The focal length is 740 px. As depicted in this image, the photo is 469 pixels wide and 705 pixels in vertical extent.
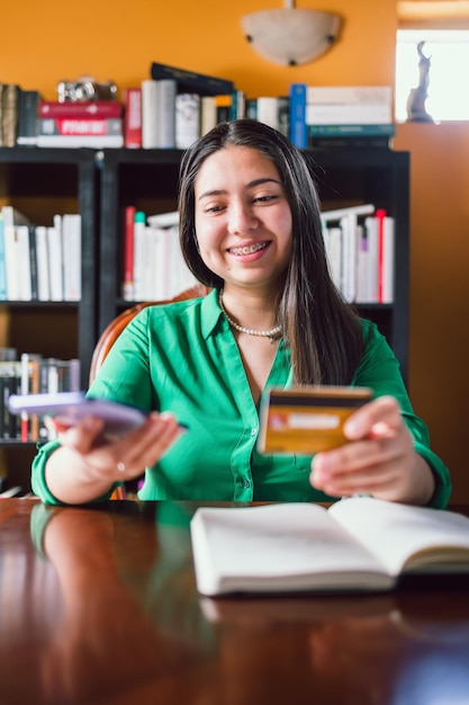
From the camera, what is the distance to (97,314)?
2365 millimetres

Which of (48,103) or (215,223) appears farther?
(48,103)

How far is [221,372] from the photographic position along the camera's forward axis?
4.30 ft

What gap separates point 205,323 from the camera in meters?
1.37

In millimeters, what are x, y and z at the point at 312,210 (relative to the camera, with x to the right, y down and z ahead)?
(141, -258, 1345)

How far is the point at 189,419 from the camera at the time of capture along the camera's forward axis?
1.23 m

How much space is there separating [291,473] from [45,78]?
2.06m

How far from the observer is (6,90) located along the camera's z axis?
2.46 metres

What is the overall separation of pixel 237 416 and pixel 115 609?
679 millimetres

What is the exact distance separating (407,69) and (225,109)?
0.85 meters

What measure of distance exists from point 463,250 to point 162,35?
1355 mm

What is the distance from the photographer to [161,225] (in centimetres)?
244

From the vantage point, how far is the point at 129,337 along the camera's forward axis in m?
1.34

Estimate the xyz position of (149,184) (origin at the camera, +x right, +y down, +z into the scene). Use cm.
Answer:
(-29, -57, 254)

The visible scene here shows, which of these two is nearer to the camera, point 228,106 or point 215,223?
point 215,223

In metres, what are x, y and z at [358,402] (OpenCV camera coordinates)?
(0.11, 0.05, 0.67)

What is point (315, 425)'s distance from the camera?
0.67 metres

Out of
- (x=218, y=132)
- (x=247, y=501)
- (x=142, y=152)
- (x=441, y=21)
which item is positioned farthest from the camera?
(x=441, y=21)

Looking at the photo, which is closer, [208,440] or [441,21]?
[208,440]

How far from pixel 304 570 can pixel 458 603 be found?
0.42ft

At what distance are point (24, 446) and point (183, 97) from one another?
124 cm

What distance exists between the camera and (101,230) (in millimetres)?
2344

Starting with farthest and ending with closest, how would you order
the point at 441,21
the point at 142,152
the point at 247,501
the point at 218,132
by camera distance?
the point at 441,21, the point at 142,152, the point at 218,132, the point at 247,501
